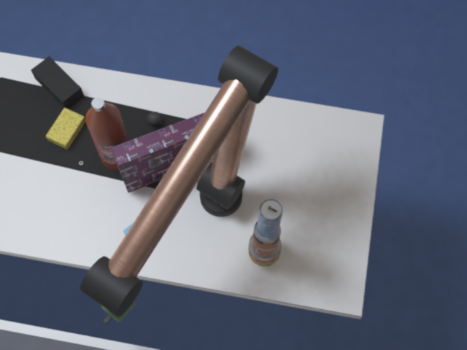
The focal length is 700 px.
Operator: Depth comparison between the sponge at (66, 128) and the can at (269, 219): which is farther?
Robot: the sponge
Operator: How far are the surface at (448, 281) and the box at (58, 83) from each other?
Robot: approximately 1.7 m
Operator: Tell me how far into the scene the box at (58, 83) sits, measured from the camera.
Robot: approximately 2.0 m
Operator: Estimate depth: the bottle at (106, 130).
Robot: approximately 1.7 m
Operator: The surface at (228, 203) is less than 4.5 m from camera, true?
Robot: yes
